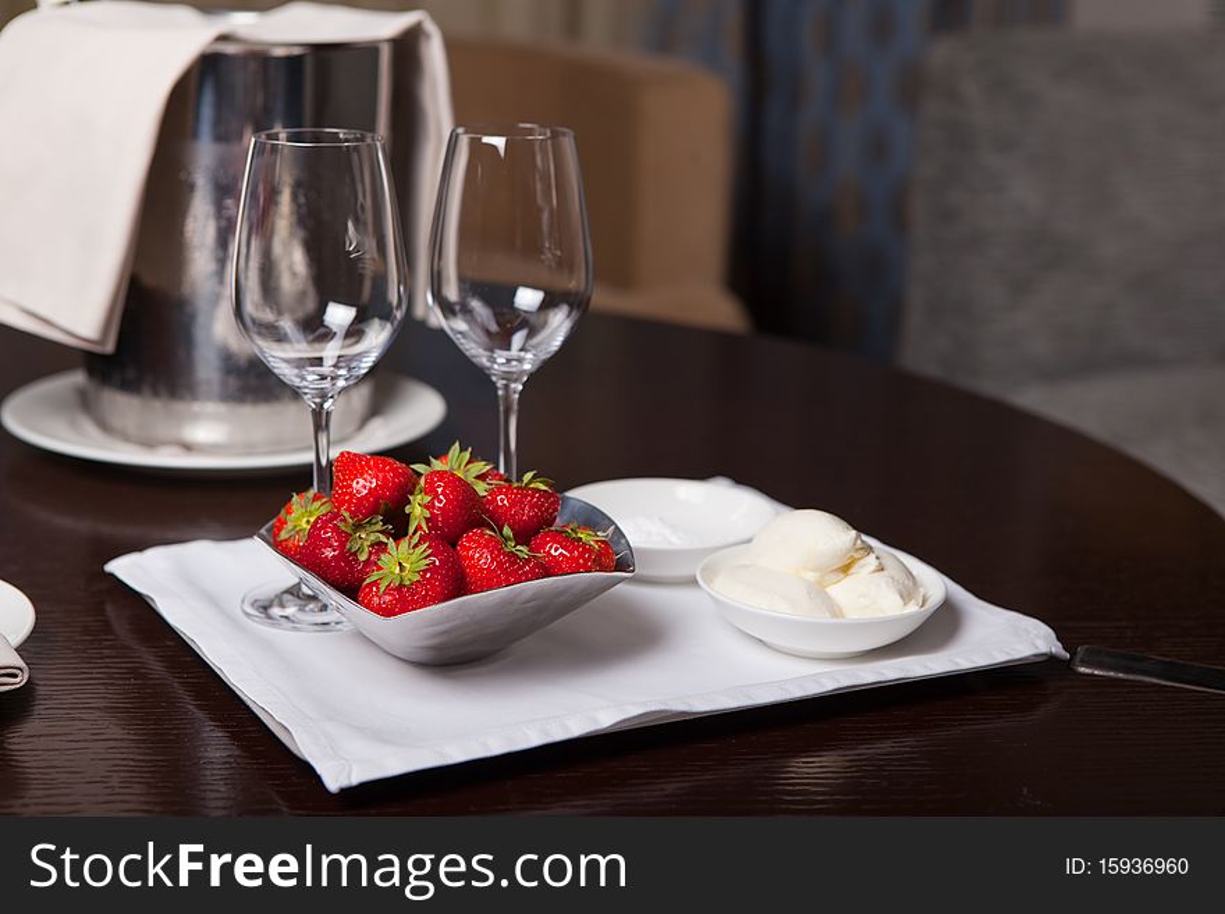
<question>From the camera, how far is the silver square bowl @ (478,610)? Measure in cm. Leave out the unit.</question>
<answer>95.3</answer>
<question>farther from camera: the silver champagne bucket @ (194,248) or the small white ceramic bowl @ (823,629)?</question>
<answer>silver champagne bucket</answer>
<question>i need the depth for the empty wine glass @ (315,288)
Measure in cm. Leave out the unit.</question>
<answer>103.8</answer>
<question>Camera-to-white linen napkin on table @ (524,679) range? Measure in cm. Leave out the unit.</question>
<answer>99.2</answer>
<question>Guess how far the spot at (668,712) is from the lens. Measure in cm. Leave out the unit.</question>
<answer>95.3</answer>
<question>Give me the range from the camera to the spot at (522,754). Measure in cm. Leave out the unit.</question>
<answer>94.2</answer>
<question>Give me the depth of the spot at (322,245). Measure in cm. Leave out the unit.</question>
<answer>102.0</answer>
